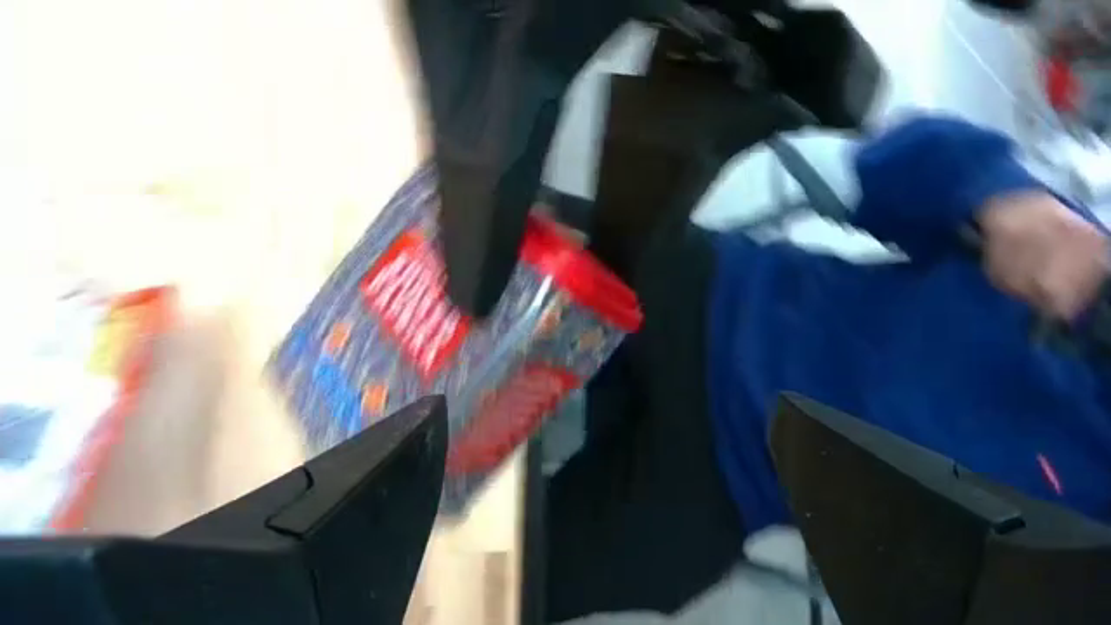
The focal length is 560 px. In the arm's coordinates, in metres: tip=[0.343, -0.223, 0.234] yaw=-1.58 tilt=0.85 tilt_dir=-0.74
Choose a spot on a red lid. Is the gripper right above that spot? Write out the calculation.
Red lid: pixel (552, 252)
Where the gripper would land: (543, 421)
Offset right in the picture ≈ -0.009 m
Offset up in the picture ≈ 0.034 m
Picture right, in the arm's axes = (cos(yaw), sin(yaw)) = (cos(-1.58), sin(-1.58)) = (-0.009, -1.000)
Picture up, in the arm's axes = (-sin(yaw), cos(yaw)) = (1.000, -0.009)
Move = offset right × picture right + offset up × picture up = -0.009 × (-0.009, -1.000) + 0.034 × (1.000, -0.009) = (0.034, 0.009) m
Goal = tip + move = (0.343, -0.223) + (0.034, 0.009) = (0.377, -0.214) m
Distance to move = √(0.034² + 0.009²) = 0.035 m
Lined up (within 0.02 m)? 0.035 ≥ 0.02, so no
